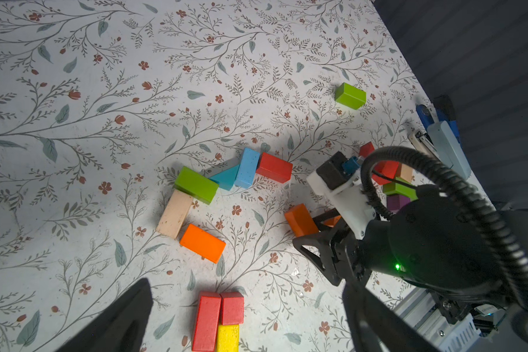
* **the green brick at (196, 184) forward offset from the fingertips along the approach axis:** 7.6 inches
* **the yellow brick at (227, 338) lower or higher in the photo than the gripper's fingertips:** lower
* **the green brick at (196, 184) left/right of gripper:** left
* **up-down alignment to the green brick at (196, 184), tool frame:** down 2.2 inches
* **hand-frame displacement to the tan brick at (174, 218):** left 3.9 inches, down 3.3 inches and forward 6.1 inches
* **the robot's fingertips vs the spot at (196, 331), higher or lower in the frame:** higher
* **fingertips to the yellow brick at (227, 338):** left 0.9 inches, down 7.8 inches and forward 2.9 inches
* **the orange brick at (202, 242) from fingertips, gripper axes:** left 2.4 inches, down 4.4 inches and forward 5.6 inches
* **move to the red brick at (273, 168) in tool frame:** right 1.8 inches, down 2.1 inches and forward 9.5 inches
